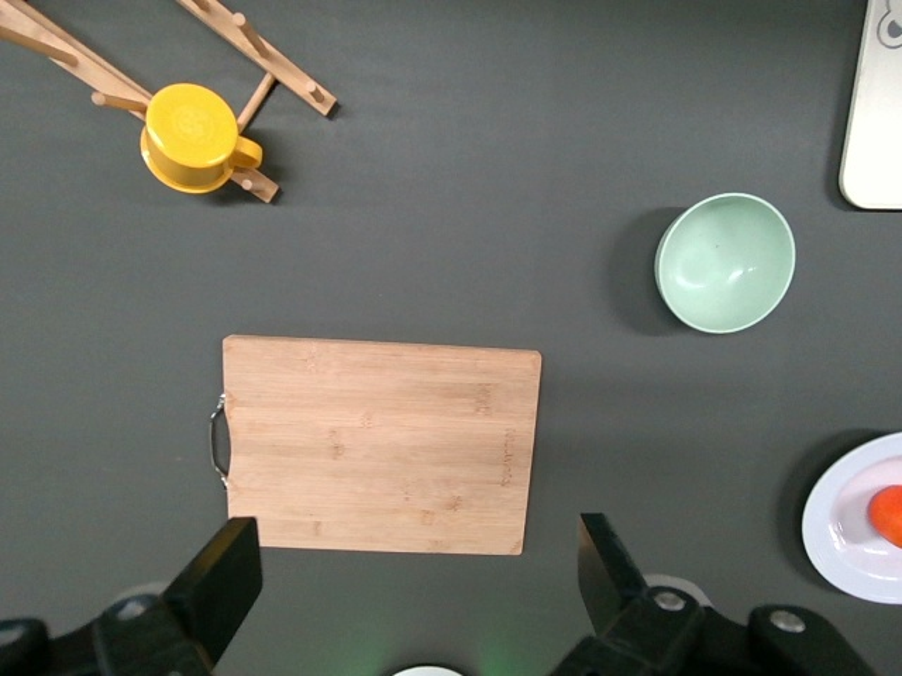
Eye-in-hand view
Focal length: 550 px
Q1. 200 mm forward along the gripper axis — would that still leave it short of the wooden cutting board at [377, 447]?
A1. Yes.

Q2. My fingers vs the wooden cutting board: how far apart, left to right?
A2. Left 76 mm.

